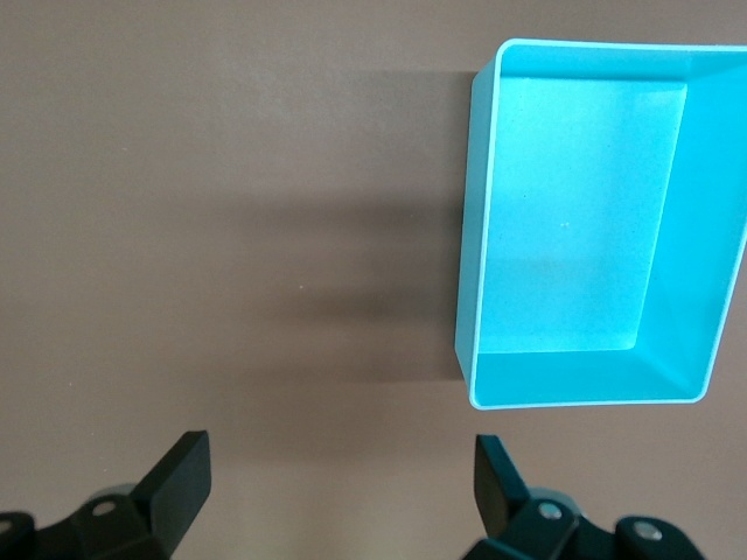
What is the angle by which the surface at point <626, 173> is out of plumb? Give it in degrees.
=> 90
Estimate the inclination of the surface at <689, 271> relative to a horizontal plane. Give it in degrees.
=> 87
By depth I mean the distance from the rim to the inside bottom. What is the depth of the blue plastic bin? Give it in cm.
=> 9.8
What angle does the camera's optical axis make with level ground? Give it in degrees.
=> 74
